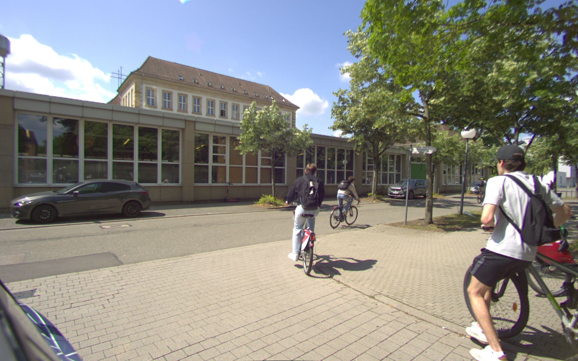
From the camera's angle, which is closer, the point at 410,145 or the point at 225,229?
the point at 225,229

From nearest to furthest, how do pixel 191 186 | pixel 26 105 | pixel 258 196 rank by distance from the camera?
pixel 26 105 < pixel 191 186 < pixel 258 196

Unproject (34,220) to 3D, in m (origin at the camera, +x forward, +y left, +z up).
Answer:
(9.96, 8.30, -1.34)

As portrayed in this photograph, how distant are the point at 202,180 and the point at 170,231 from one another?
922 centimetres

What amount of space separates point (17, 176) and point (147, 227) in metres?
6.90

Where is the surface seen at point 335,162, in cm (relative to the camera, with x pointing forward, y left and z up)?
(2505, -429, 136)

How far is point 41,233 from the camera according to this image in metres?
9.49

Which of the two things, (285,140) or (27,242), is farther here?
(285,140)

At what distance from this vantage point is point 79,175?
14.1 metres

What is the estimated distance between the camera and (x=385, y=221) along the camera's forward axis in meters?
13.4

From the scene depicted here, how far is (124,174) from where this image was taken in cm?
1873

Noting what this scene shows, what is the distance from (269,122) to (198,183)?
6.36 meters

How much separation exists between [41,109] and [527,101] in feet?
70.6

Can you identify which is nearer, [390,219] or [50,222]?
[50,222]

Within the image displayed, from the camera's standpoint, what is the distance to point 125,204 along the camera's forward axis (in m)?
11.6

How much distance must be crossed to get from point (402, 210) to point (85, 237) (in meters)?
16.4

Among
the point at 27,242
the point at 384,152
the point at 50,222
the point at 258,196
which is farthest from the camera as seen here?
the point at 384,152

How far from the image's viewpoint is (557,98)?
15.2m

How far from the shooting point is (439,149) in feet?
90.8

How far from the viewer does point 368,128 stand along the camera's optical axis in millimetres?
20541

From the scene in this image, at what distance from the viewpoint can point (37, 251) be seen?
6.94 meters

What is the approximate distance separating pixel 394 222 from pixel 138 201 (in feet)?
35.3

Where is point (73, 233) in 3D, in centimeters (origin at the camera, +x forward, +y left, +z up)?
(962, 677, -169)
